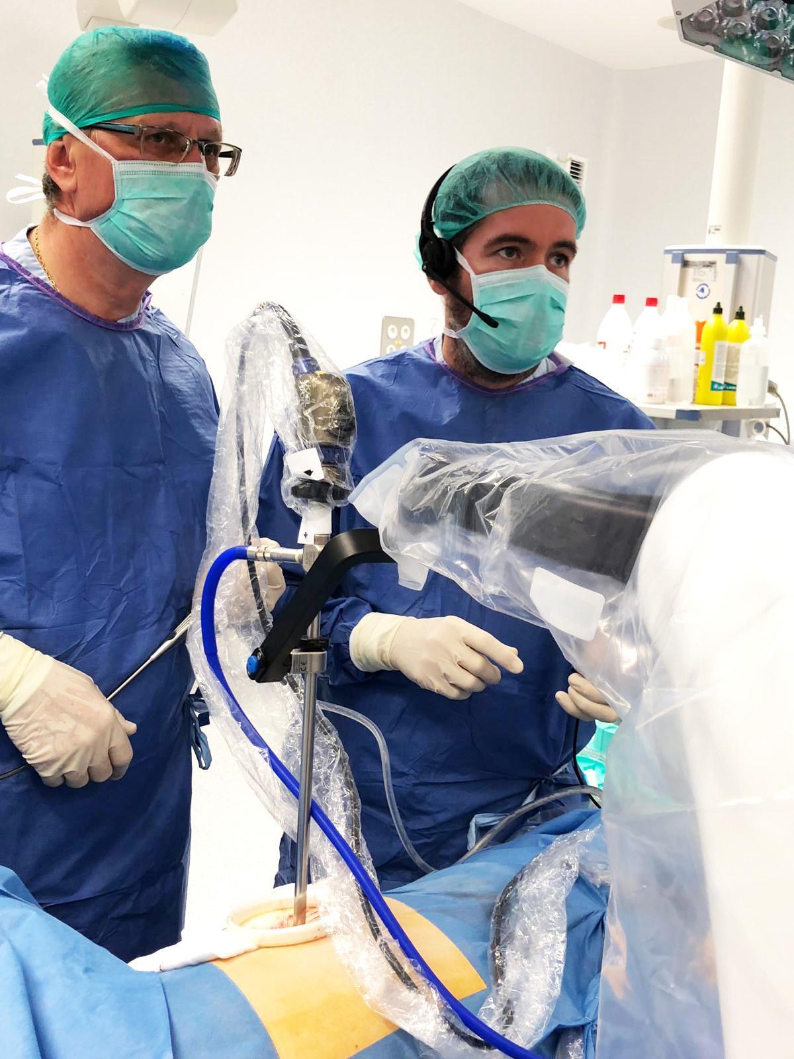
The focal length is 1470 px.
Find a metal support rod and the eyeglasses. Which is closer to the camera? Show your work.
Metal support rod: pixel (305, 782), depth ≈ 125.0 cm
Eyeglasses: pixel (178, 147), depth ≈ 167.2 cm
Comparison: 125.0 < 167.2
Answer: metal support rod
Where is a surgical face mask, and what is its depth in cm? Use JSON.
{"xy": [151, 209], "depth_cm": 164.4}
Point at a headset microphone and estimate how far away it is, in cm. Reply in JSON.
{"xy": [442, 253], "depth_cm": 176.2}
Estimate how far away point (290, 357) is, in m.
1.37
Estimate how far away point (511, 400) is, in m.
1.74
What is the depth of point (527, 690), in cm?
162.2
